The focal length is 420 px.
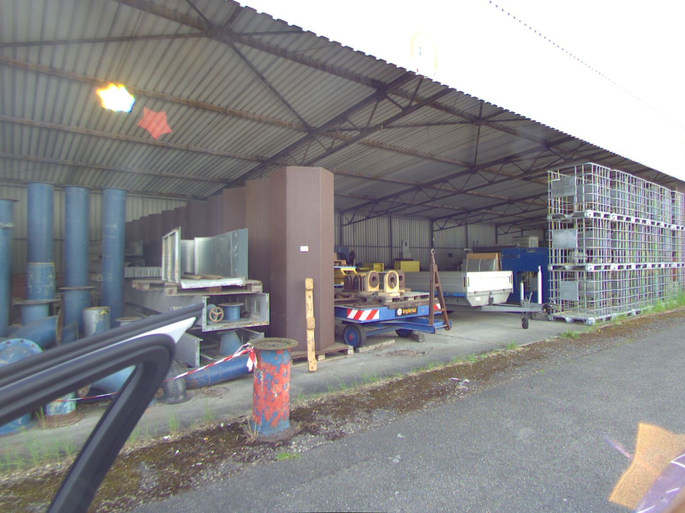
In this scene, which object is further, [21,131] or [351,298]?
[21,131]

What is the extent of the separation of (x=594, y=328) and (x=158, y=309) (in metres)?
8.23

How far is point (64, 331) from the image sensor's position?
17.8ft

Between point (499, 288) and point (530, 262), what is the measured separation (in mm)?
1920

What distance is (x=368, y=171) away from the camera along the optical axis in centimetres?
1655

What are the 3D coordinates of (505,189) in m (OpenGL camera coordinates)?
(8.28, 3.29, -21.56)

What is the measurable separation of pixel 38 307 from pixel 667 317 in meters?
12.8

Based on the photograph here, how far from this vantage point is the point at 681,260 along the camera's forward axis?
13.3 meters

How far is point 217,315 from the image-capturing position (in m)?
5.77

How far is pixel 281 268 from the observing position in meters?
6.05

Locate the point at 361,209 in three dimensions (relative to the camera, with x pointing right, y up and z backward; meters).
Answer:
(0.97, 2.33, -21.68)

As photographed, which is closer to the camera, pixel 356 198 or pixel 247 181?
pixel 247 181

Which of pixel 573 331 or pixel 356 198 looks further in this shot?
pixel 356 198

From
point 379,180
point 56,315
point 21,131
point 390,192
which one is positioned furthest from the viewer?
point 390,192

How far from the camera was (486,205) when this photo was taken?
24.5 meters

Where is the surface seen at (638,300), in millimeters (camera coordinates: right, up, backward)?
(8856, -1263, -12700)

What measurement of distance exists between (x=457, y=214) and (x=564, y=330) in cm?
2052

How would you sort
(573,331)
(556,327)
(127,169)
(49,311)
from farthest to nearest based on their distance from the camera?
1. (127,169)
2. (556,327)
3. (573,331)
4. (49,311)

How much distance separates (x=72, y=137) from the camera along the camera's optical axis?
37.5ft

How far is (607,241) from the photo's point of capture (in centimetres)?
1002

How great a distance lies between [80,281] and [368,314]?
171 inches

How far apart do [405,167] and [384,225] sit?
8950 millimetres

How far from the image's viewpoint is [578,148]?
13348mm
